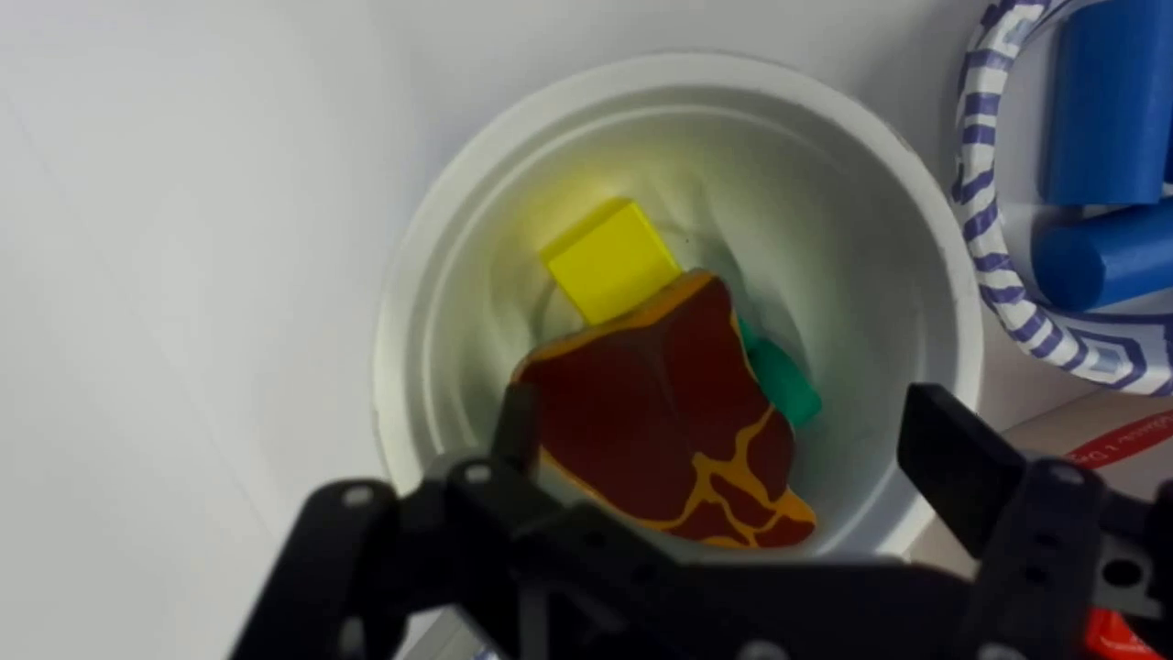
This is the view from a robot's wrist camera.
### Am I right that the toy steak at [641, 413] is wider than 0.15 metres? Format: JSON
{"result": false}

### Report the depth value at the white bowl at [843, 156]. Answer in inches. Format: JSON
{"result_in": 6.7}

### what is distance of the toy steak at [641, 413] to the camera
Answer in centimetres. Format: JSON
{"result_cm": 17.9}

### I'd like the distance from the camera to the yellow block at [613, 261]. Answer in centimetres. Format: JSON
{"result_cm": 19.0}

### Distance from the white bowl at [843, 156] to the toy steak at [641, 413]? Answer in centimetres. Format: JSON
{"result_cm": 8.4}

